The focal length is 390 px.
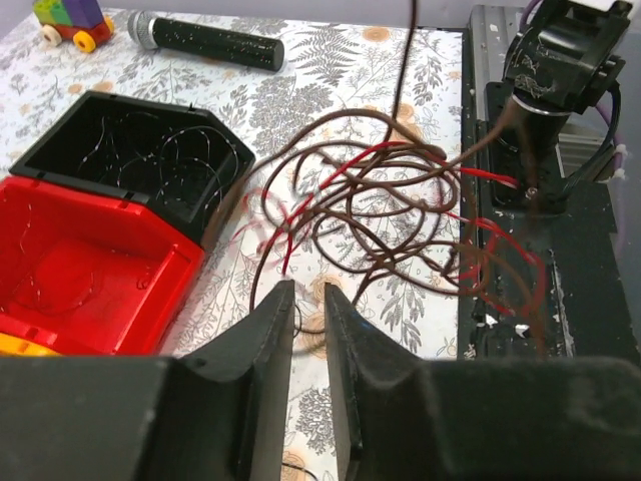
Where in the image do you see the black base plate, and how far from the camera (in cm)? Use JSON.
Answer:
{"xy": [593, 291], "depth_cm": 34.1}

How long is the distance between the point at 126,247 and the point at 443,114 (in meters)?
0.384

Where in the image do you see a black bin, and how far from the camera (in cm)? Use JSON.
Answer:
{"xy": [130, 160], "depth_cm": 41.8}

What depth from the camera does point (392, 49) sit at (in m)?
0.552

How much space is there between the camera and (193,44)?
21.13 inches

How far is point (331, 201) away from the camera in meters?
0.405

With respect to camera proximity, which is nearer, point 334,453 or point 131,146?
point 334,453

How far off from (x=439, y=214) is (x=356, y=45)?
314 mm

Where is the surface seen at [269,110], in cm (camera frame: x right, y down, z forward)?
(-5.3, -16.7, 49.1)

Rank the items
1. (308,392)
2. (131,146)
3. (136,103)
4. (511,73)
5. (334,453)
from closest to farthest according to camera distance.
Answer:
(334,453), (308,392), (511,73), (136,103), (131,146)

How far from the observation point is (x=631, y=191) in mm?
399

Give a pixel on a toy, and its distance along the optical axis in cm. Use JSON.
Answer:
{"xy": [70, 20], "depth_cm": 56.2}

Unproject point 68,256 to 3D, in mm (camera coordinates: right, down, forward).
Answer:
(-238, 12, 380)

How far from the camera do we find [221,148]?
39.0cm

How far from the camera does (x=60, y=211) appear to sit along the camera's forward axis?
0.346 metres

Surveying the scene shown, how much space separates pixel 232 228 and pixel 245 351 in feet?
1.056

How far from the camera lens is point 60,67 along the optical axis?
0.566m

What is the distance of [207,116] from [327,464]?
313 millimetres

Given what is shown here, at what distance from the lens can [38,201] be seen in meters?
0.345

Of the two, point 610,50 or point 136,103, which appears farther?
point 136,103

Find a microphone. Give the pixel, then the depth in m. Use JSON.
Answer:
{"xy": [210, 42], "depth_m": 0.529}
